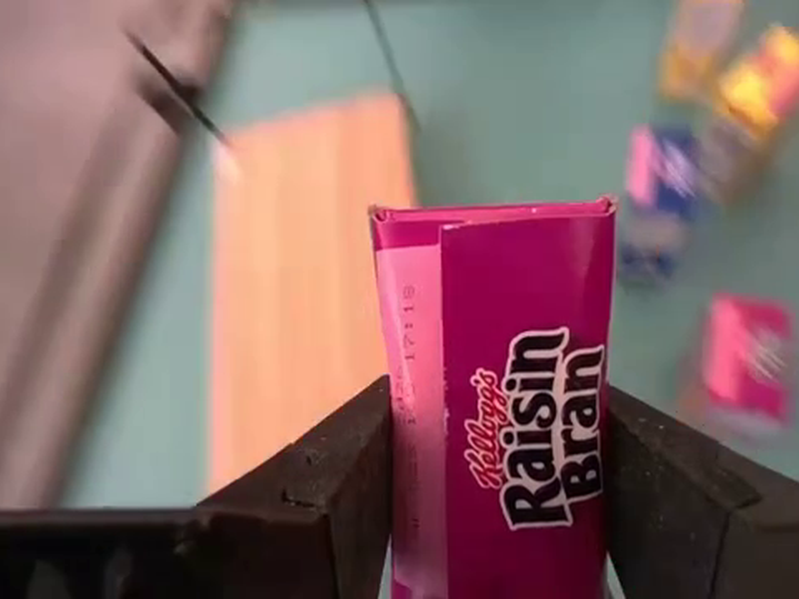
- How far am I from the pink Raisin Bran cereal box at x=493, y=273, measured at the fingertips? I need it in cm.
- 4.1 centimetres
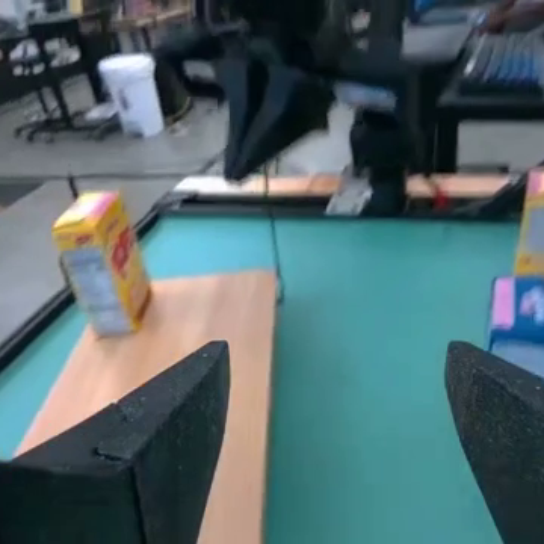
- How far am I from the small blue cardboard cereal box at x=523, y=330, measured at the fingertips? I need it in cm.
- 23.8 centimetres
